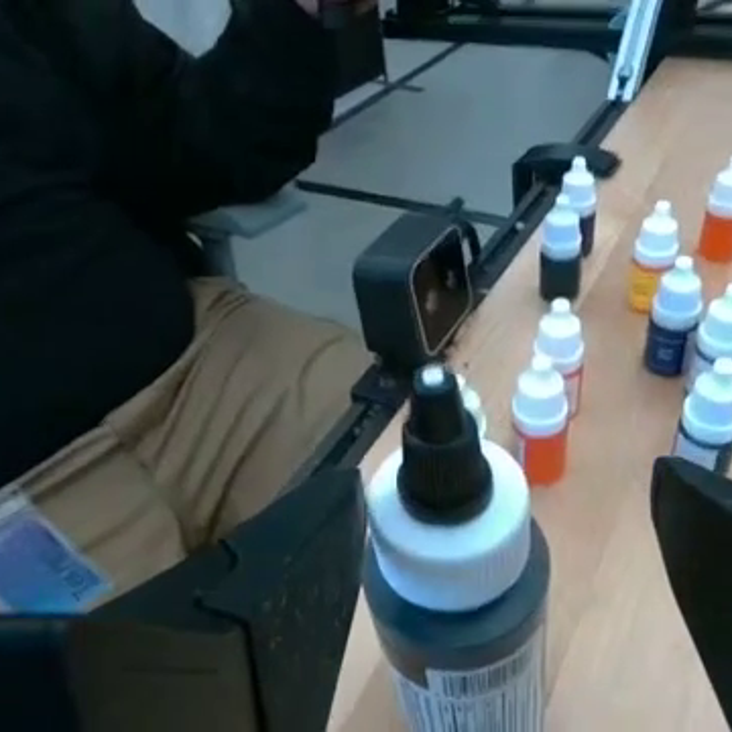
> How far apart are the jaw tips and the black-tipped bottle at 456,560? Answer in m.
approx 0.016 m
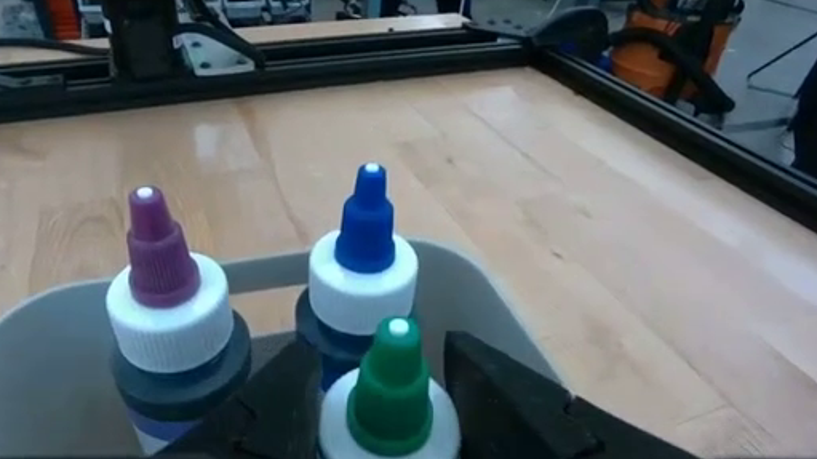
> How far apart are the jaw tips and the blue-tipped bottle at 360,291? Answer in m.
approx 0.017 m
